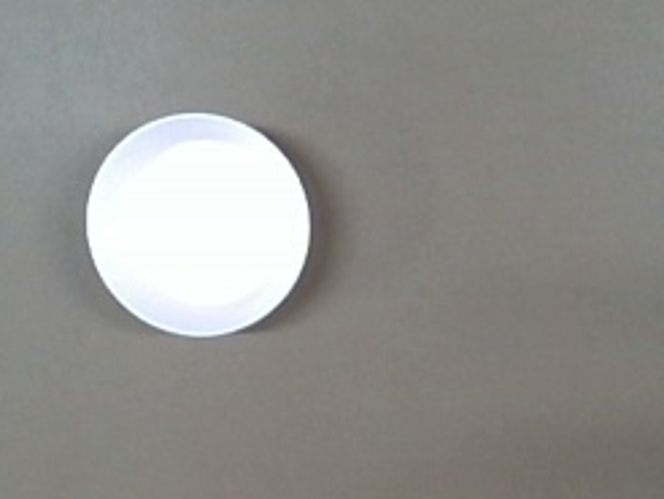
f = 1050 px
I'm about to grab the white bowl at x=198, y=206. How wide is it, in inches? Roughly is fine. Digits only.

5

From this vantage point, how far off is the white bowl at x=198, y=206, in inches? Roughly is fine. Digits only.

24

